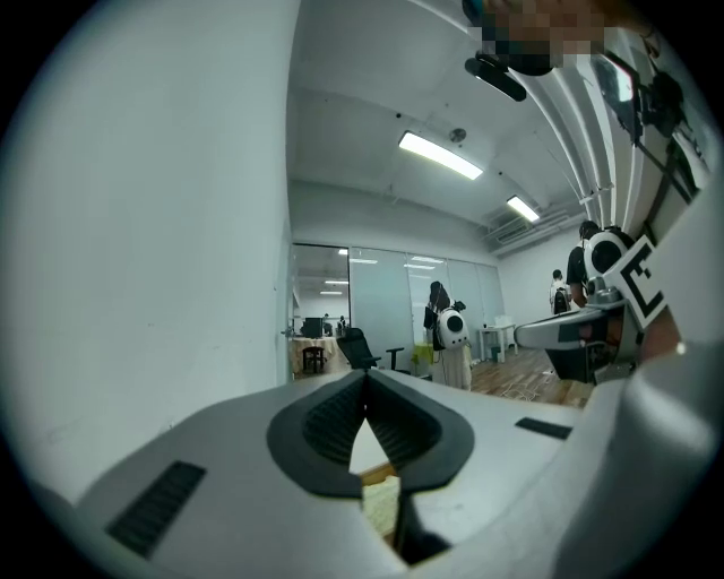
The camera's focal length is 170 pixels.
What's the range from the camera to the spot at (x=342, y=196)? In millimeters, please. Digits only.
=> 2808
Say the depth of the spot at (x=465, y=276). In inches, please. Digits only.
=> 138.3
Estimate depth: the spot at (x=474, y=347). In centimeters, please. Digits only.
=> 324.3
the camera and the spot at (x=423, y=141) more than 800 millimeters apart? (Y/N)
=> Y
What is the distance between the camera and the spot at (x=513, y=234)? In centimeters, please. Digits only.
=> 334.2
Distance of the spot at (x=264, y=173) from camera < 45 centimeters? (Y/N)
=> N
